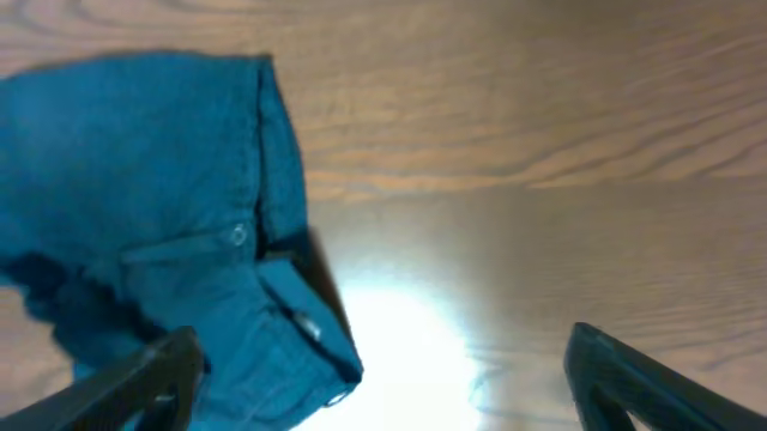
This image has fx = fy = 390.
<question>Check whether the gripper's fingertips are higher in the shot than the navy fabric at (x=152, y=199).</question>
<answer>no</answer>
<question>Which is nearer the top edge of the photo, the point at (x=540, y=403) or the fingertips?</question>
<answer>the fingertips</answer>
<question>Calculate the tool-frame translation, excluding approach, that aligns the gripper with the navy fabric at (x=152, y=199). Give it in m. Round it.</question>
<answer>left 0.26 m, down 0.10 m</answer>
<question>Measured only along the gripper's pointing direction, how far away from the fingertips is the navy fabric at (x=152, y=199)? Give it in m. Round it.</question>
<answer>0.34 m</answer>
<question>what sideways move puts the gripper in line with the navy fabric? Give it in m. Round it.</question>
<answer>left 0.26 m</answer>
